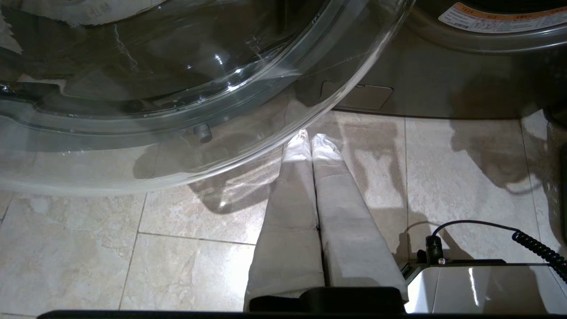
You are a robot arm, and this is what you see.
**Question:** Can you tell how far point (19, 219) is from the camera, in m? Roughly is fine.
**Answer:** 0.76 m

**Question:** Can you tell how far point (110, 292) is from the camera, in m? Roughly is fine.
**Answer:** 0.70 m

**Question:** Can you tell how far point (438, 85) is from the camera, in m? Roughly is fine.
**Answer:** 0.67 m

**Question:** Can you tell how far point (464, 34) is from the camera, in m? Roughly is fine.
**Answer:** 0.55 m

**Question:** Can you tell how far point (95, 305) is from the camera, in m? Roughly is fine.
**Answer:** 0.69 m

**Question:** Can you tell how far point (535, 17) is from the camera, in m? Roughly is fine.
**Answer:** 0.52 m

